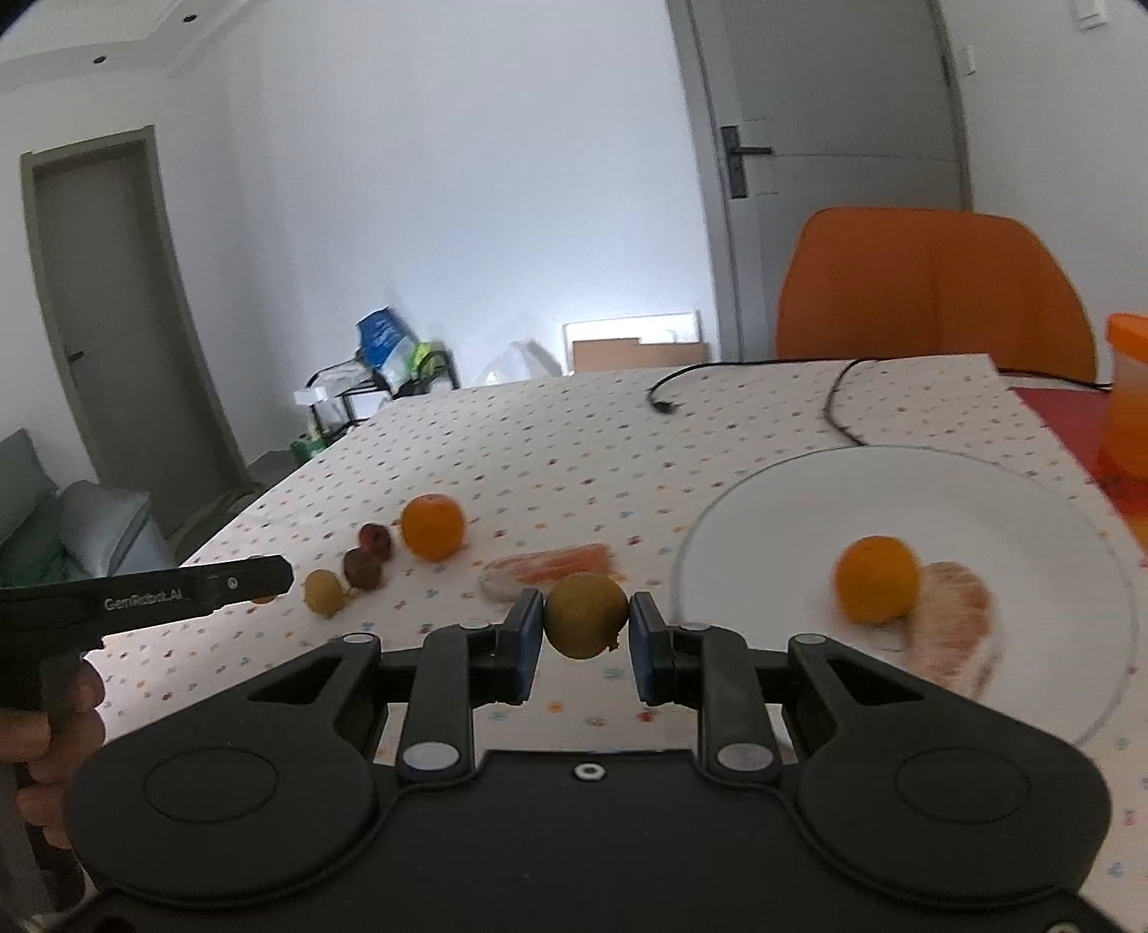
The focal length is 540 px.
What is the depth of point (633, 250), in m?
1.607
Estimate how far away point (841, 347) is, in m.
0.612
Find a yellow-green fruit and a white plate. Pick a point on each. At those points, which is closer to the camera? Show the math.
Yellow-green fruit: at (587, 607), depth ~ 12.9 cm
White plate: at (755, 562), depth ~ 23.6 cm
Depths: 12.9 < 23.6
Answer: yellow-green fruit
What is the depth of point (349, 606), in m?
0.290
